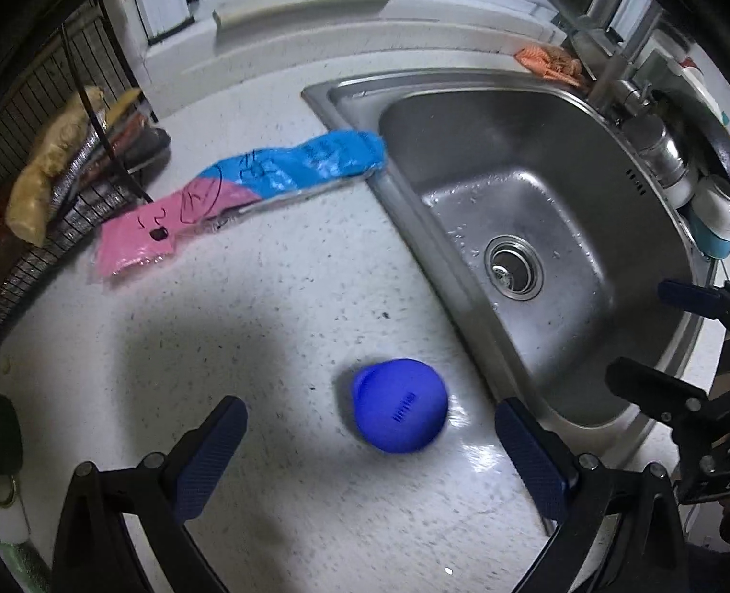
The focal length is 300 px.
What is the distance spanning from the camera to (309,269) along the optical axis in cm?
15.9

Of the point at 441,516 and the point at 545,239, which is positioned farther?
the point at 545,239

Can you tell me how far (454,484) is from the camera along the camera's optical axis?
0.12m

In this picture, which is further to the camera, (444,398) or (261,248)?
(261,248)

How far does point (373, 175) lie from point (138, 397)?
0.660 feet

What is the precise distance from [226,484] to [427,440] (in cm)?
10.6

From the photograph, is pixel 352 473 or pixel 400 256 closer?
pixel 352 473

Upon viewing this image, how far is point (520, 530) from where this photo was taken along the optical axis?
111 millimetres

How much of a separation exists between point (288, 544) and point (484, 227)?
43.0cm

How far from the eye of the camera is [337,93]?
0.709ft

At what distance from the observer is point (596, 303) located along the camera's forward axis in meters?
0.37

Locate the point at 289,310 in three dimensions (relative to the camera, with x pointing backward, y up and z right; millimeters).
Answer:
(-150, -7, -40)

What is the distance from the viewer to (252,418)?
0.13 metres

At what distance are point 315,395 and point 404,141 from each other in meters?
0.27

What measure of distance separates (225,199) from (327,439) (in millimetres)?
141

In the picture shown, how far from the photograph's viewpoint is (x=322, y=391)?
0.14 m

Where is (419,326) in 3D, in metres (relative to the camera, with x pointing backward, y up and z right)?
(-0.151, -0.016, 0.029)

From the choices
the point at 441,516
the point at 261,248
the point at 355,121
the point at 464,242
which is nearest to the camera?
the point at 441,516

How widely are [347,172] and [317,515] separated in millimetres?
189

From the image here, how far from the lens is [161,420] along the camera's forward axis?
124 millimetres

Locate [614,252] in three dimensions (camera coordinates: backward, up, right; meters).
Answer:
(-0.349, 0.080, 0.409)

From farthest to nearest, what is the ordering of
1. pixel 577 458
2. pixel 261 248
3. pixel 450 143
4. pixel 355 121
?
1. pixel 450 143
2. pixel 355 121
3. pixel 261 248
4. pixel 577 458

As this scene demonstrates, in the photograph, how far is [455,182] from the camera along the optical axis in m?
0.40
